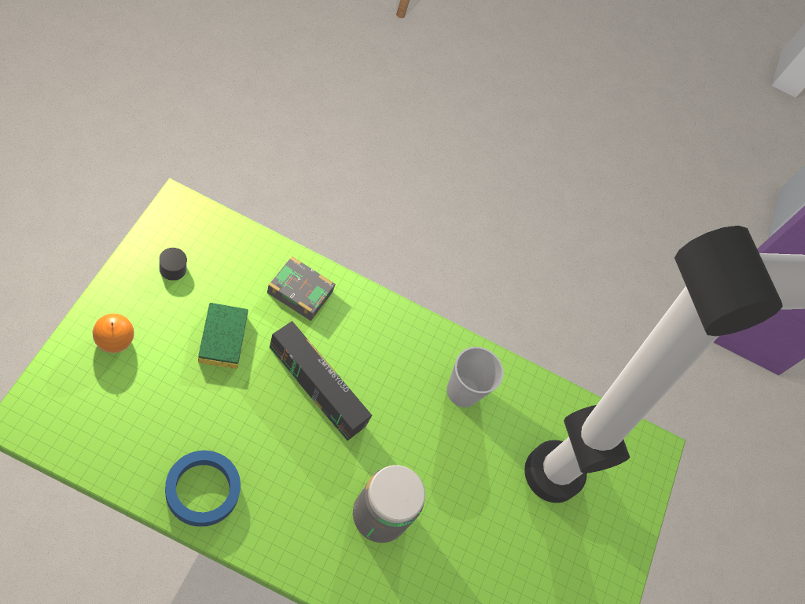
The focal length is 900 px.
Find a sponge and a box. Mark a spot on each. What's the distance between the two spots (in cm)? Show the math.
Sponge: pixel (222, 336), depth ≈ 139.8 cm
Box: pixel (320, 381), depth ≈ 137.1 cm
Gap in the image plane ≈ 16.7 cm
Depth gap = 139.8 - 137.1 = 2.7 cm
Straight-line distance = √(gap in the image plane² + depth gap²) = √(16.7² + 2.7²) = 16.9 cm
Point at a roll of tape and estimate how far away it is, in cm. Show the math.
Location: (193, 462)
Edges: (165, 488), (240, 488)
Apparent size = 240 - 165 = 75 px
Real size ≈ 10.4 cm
Distance from the camera = focal length × real size / apparent size = 900 × 10.4 / 75 = 124.8 cm
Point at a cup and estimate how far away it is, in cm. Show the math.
Location: (474, 375)
Edges: (450, 399), (493, 355)
Apparent size = √((493 - 450)² + (399 - 355)²) = 62 px
Real size ≈ 10.0 cm
Distance from the camera = focal length × real size / apparent size = 900 × 10.0 / 62 = 145.2 cm
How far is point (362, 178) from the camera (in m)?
2.54
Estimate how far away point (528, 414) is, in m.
1.48
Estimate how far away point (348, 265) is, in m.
2.40
